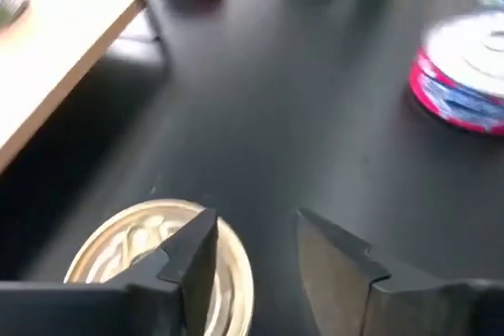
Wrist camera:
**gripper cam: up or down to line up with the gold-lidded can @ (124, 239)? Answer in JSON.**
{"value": "down"}

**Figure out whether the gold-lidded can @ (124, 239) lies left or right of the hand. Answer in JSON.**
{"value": "left"}

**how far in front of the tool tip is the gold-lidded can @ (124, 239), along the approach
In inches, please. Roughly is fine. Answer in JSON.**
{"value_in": 1}

